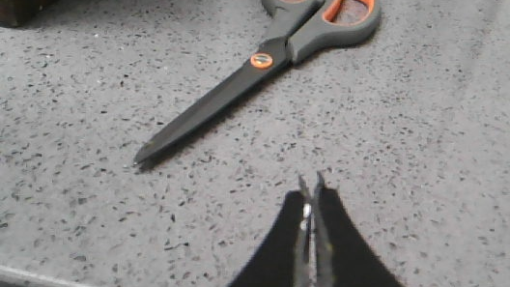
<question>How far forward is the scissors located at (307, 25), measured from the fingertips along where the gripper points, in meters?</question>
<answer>The axial distance from the jaws to the scissors located at (307, 25) is 0.147 m.</answer>
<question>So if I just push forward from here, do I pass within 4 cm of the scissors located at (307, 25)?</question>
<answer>yep</answer>
